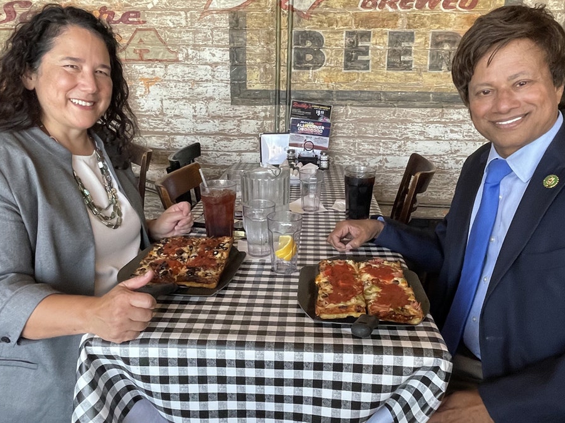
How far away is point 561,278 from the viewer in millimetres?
1041

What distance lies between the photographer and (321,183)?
211 cm

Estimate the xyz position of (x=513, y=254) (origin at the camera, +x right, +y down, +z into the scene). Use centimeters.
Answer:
(57, 11, 109)

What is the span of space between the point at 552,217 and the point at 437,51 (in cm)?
204

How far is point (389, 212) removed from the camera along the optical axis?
325 cm

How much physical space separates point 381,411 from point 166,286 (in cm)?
55

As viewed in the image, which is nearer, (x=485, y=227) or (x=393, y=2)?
(x=485, y=227)

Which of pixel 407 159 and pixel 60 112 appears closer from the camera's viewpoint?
pixel 60 112

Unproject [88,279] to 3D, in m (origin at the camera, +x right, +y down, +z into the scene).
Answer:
(-0.53, 0.19, 1.23)

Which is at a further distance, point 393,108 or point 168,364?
point 393,108

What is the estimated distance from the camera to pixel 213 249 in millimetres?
1298

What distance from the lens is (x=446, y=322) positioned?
136 cm

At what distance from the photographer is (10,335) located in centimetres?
99

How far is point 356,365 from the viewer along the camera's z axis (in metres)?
0.87

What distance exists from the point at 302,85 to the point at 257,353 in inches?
93.2

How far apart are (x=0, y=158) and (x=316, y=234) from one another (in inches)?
38.8

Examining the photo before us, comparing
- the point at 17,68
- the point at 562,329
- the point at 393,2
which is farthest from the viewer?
the point at 393,2

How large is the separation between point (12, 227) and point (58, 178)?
22cm

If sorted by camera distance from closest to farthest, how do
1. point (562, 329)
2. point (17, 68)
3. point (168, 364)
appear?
point (168, 364), point (562, 329), point (17, 68)

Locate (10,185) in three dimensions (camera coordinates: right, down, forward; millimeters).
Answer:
(-657, -62, 1089)

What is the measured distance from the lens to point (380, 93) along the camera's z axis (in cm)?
291

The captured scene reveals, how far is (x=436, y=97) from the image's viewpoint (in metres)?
2.88

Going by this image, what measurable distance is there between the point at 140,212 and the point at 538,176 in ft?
4.11
